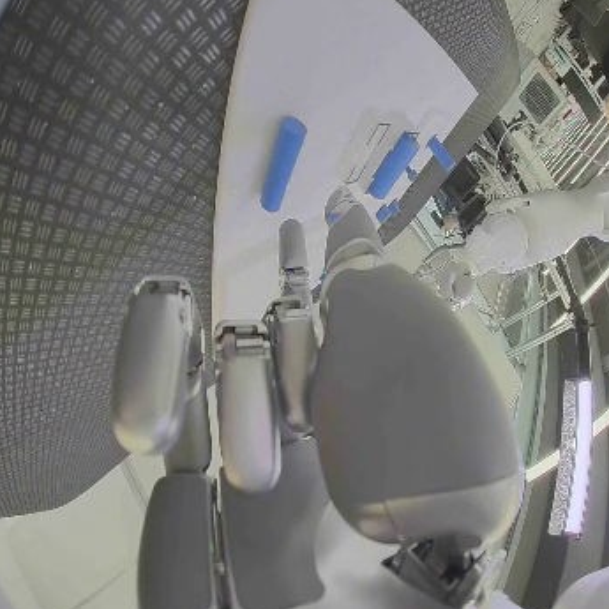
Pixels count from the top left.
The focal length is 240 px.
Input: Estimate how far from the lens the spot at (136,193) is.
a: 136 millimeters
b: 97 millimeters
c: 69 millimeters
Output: b
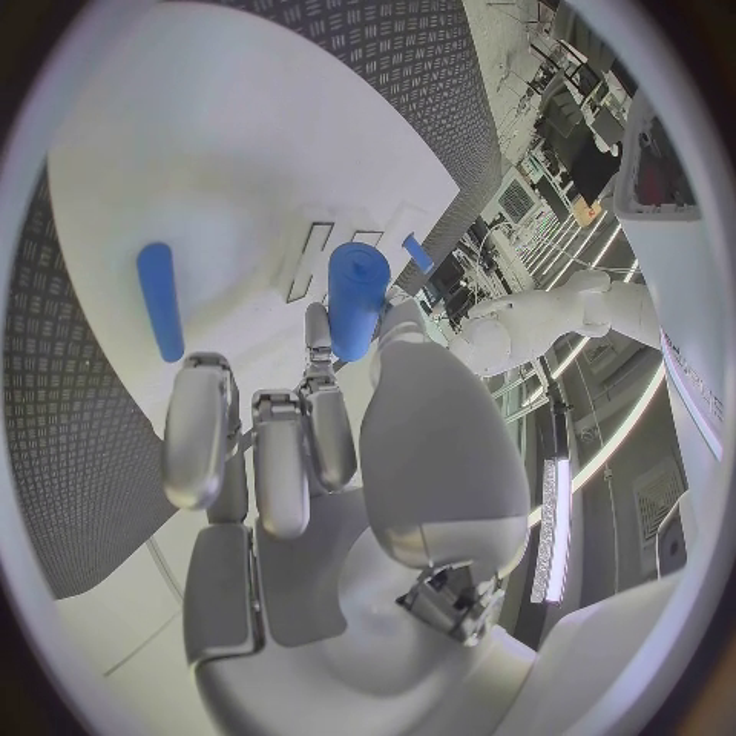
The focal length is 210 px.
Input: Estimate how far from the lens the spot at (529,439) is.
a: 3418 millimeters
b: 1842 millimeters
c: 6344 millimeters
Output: b
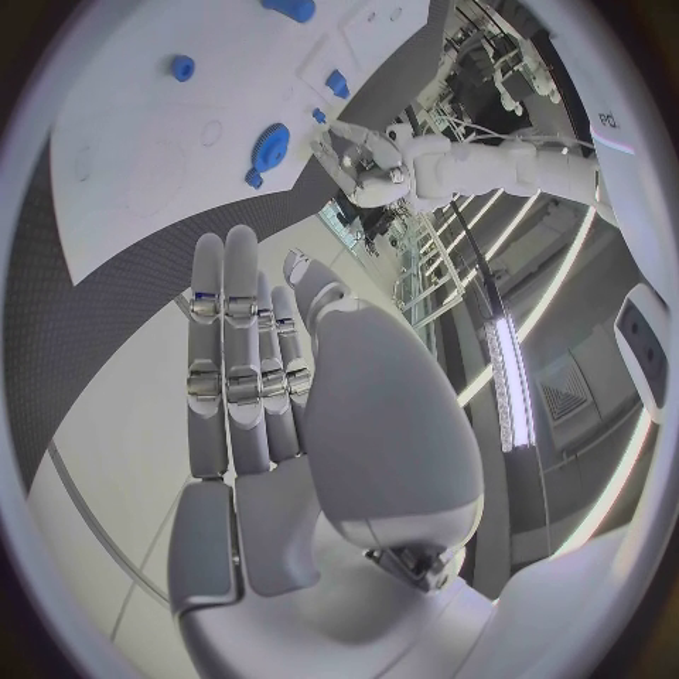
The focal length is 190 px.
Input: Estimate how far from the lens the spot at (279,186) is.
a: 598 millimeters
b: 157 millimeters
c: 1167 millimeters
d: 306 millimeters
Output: d
